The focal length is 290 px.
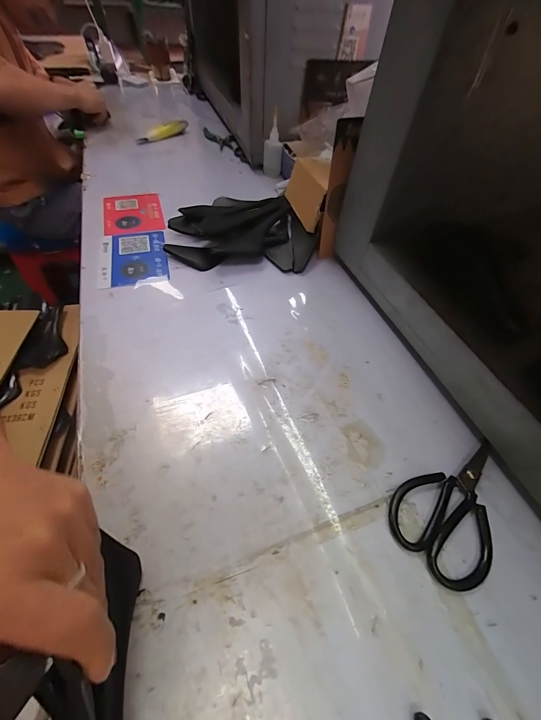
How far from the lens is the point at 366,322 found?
478 millimetres

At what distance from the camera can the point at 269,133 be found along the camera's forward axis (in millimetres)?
726

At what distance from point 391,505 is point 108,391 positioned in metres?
0.375

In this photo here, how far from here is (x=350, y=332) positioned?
464 mm

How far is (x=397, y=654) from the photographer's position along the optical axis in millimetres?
248

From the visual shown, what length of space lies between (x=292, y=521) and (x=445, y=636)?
0.529 ft

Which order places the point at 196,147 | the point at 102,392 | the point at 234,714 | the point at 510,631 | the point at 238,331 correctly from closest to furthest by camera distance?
the point at 234,714, the point at 510,631, the point at 102,392, the point at 238,331, the point at 196,147

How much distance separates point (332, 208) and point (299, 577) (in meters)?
0.541

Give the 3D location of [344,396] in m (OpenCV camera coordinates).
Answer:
(0.102, 0.050, 0.396)

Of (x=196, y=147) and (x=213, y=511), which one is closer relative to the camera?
(x=213, y=511)

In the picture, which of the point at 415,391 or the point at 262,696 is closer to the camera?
the point at 262,696

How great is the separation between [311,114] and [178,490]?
875mm

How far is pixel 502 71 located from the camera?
340 millimetres

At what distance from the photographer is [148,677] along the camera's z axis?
232 millimetres

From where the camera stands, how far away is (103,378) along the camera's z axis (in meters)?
0.394

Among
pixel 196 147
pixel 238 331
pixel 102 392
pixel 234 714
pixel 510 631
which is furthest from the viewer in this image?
pixel 196 147

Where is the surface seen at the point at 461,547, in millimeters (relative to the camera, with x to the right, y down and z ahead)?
(199, 195, 298)

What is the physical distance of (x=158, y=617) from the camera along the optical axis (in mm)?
253

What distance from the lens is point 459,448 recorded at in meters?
0.358

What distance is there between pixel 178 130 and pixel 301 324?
0.863m

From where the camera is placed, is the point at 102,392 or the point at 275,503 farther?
the point at 102,392

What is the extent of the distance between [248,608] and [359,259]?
48.3 centimetres

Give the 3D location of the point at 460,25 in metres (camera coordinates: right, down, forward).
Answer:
(0.181, -0.319, 0.272)
